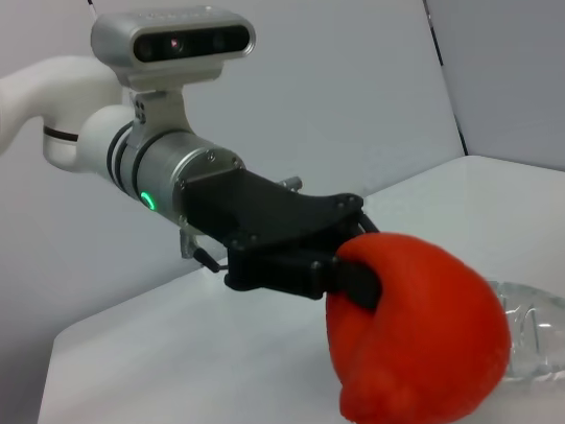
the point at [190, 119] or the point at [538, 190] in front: The point at [538, 190].
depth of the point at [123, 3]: 74.5 cm.
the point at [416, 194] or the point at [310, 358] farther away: The point at [416, 194].
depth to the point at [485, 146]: 83.8 cm.
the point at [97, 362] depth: 66.1 cm.
